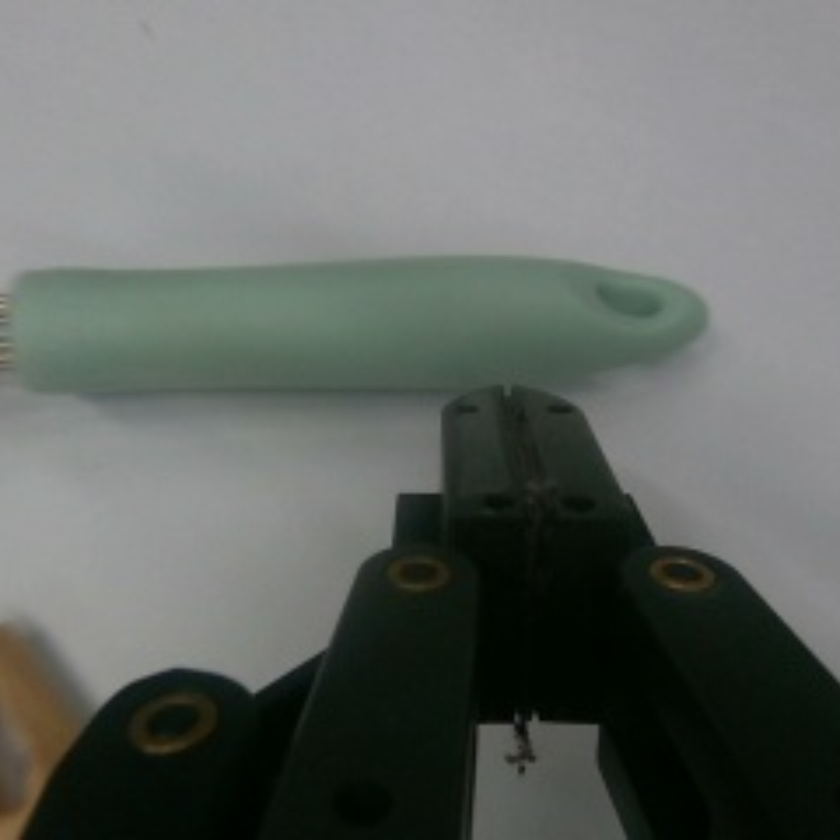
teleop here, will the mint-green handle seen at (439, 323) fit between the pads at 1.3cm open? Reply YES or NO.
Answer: NO
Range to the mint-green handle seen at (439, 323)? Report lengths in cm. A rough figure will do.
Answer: roughly 14cm
